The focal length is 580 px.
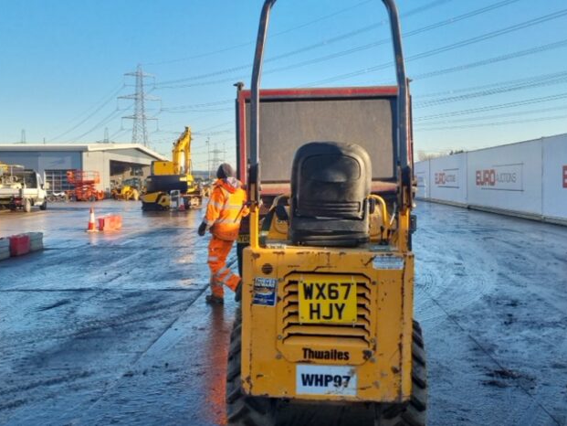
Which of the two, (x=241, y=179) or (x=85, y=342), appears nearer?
(x=85, y=342)

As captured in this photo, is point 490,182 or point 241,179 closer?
point 241,179

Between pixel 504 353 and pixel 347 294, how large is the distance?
3.04 m

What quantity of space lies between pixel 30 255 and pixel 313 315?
1099 cm

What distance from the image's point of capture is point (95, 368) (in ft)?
16.9

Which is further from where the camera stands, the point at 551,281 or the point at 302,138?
the point at 551,281

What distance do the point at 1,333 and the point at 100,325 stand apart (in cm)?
106

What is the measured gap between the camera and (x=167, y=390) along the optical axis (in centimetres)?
462

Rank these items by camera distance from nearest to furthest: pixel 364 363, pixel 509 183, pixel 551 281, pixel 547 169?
pixel 364 363 < pixel 551 281 < pixel 547 169 < pixel 509 183

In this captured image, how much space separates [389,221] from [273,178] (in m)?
2.58

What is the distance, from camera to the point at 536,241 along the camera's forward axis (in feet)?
49.3

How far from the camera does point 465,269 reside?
35.0 ft

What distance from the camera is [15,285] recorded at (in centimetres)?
914

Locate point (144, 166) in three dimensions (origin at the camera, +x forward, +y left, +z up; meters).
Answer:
(75.41, 18.08, 6.01)

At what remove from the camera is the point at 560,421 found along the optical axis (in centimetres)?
411

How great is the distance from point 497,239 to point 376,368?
1340 cm

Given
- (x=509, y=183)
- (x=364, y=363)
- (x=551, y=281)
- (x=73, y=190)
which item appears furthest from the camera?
(x=73, y=190)

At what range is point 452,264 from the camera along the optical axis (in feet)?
36.7

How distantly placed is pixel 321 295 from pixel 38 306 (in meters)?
5.54

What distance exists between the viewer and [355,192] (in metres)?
3.54

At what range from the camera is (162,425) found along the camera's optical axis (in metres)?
3.98

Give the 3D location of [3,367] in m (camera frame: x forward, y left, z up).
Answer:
(5.20, 2.54, -1.39)

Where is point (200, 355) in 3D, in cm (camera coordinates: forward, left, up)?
(558, 80, -136)
